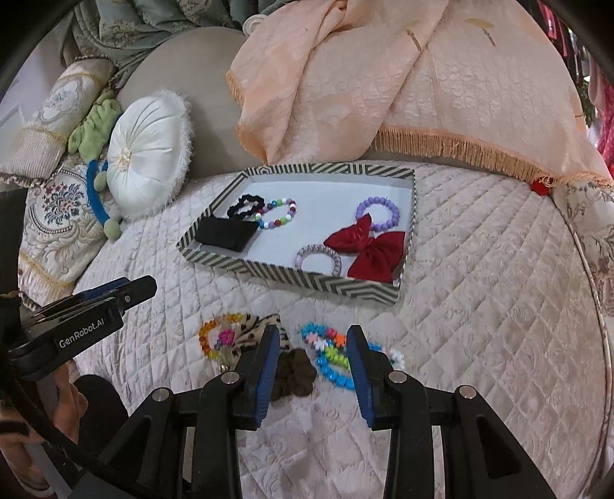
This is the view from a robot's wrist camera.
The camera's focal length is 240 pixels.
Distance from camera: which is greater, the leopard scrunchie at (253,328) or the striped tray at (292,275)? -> The striped tray.
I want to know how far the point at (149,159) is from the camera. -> ~44.4 centimetres.
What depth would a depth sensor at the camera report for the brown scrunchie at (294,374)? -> ~19.2 centimetres.
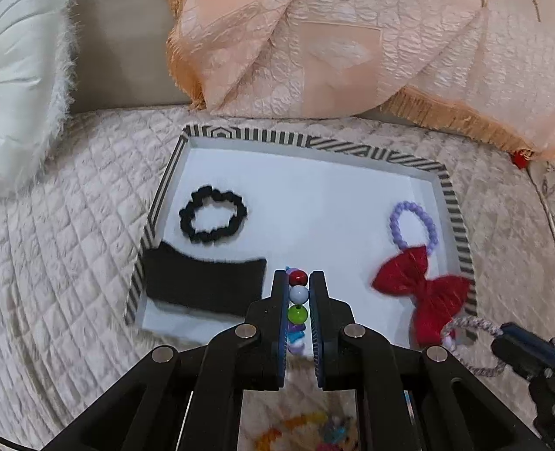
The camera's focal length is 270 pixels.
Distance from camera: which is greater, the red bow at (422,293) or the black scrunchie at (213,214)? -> The black scrunchie.
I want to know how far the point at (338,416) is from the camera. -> ~19.3 centimetres.
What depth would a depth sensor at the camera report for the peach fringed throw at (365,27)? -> ~24.4 centimetres.
